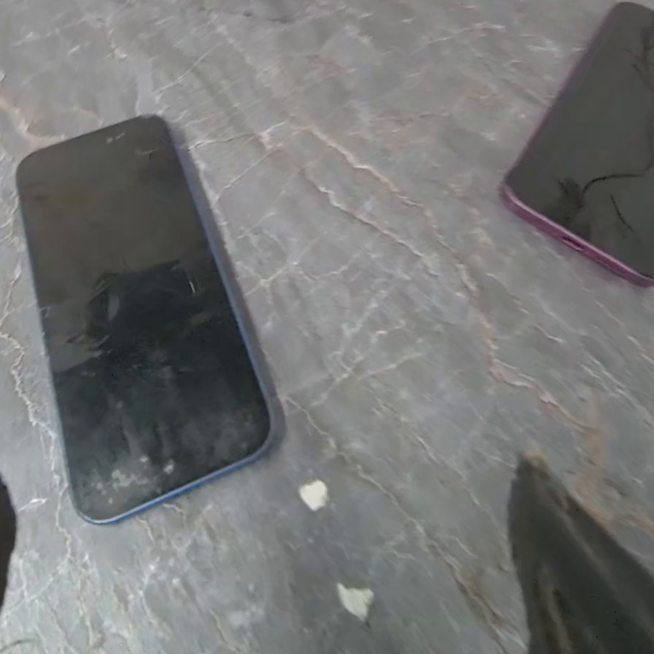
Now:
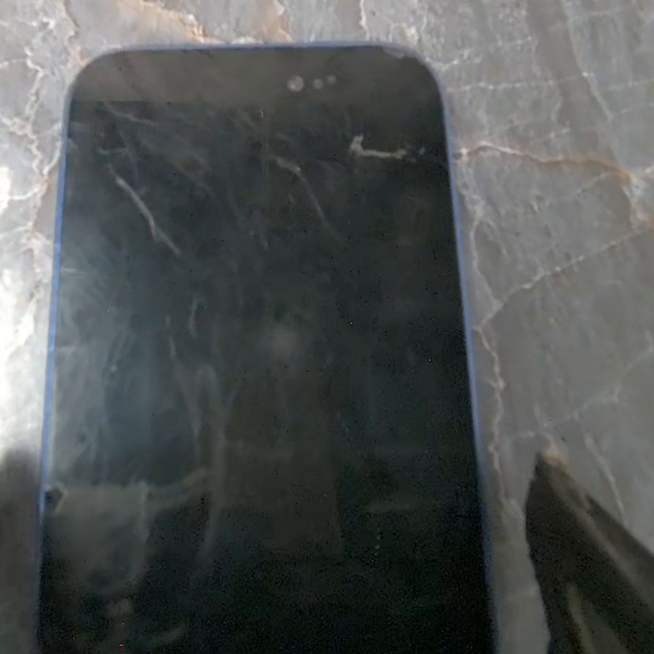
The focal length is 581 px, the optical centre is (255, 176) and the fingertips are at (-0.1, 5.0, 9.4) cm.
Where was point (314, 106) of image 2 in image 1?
[118, 145]
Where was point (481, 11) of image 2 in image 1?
[187, 96]
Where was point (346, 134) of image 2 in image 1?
[132, 150]
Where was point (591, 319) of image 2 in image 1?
[257, 188]
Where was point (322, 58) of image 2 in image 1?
[118, 127]
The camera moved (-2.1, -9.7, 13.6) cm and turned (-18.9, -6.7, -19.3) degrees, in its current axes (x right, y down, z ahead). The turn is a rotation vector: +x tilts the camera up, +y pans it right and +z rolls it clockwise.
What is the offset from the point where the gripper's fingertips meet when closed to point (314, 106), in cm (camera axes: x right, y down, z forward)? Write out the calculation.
In image 1: (118, 145)
Lens distortion: small
Without the rotation = (118, 145) rotated by (18.9, 6.7, 19.3) degrees = (231, -89)
Parallax in y = -89 - 106 = -195 px
Pixels from centre = -89 - 176 = -265 px
Depth = (focal length * move down - pixels from centre * move ahead) / parallax = (581 * (-9.7) - (-265) * 13.6) / (-195) = (-5635.7 - (-3604)) / (-195) = -2031.7 / (-195) = 10.4 cm
Right of the camera = (x - centre x) * depth / focal length = (314 - 255) * 10.4 / 581 = 1.1 cm
Down from the camera = (y - centre y) * depth / focal length = (106 - 176) * 10.4 / 581 = -1.3 cm
Offset = (right, down, depth) - fingertips = (1.1, -1.3, 10.4) - (-0.1, 5.0, 9.4) = (1.2, -6.3, 1.0) cm
Would closing now pinch that exact spot? no
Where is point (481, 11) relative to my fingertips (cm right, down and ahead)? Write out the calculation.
In image 1: (187, 96)
Lens distortion: small
Without the rotation = (187, 96) rotated by (18.9, 6.7, 19.3) degrees = (319, -121)
Parallax in x = 319 - 481 = -162 px
Pixels from centre = 319 - 255 = 64 px
Depth = (focal length * move right - pixels from centre * move ahead) / parallax = (581 * (-2.1) - 64 * 13.6) / (-162) = (-1220.1 - 870.4) / (-162) = -2090.5 / (-162) = 12.9 cm
Right of the camera ≈ 5.0 cm
Down from the camera ≈ -3.4 cm
Offset = (right, down, depth) - fingertips = (5.0, -3.4, 12.9) - (-0.1, 5.0, 9.4) = (5.1, -8.4, 3.5) cm
Would closing now pinch that exact spot? no
